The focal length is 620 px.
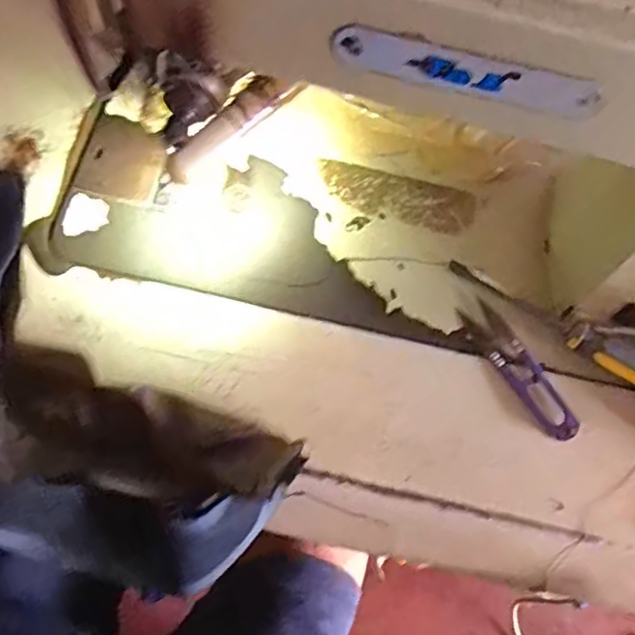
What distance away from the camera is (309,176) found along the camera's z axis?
43.8 centimetres

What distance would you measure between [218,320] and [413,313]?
0.126 metres

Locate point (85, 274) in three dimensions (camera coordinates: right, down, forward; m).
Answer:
(-0.149, -0.028, 0.398)

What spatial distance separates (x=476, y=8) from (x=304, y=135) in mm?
240

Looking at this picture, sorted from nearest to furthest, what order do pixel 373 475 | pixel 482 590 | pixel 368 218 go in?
1. pixel 373 475
2. pixel 368 218
3. pixel 482 590

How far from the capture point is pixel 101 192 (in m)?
0.424

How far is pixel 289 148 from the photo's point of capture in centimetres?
44.6

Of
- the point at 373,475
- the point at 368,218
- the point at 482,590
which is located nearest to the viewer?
the point at 373,475

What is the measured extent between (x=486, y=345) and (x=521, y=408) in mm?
44

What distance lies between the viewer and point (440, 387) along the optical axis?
15.10 inches

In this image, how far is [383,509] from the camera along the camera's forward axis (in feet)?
1.200

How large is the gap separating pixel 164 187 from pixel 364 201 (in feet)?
0.454

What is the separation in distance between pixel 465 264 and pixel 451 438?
116mm

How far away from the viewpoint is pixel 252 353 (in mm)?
387

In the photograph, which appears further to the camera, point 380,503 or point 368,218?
point 368,218

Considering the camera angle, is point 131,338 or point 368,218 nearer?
point 131,338

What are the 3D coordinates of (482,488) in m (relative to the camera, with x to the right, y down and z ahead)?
(0.096, 0.100, 0.363)

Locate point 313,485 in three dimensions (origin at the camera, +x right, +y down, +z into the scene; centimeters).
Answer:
(-0.3, 9.9, 36.3)

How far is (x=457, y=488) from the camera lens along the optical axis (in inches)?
14.23

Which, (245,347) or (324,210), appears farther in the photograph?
(324,210)

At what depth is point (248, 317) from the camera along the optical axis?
395 millimetres

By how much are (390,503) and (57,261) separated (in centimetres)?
25.9

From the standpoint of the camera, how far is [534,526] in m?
0.361
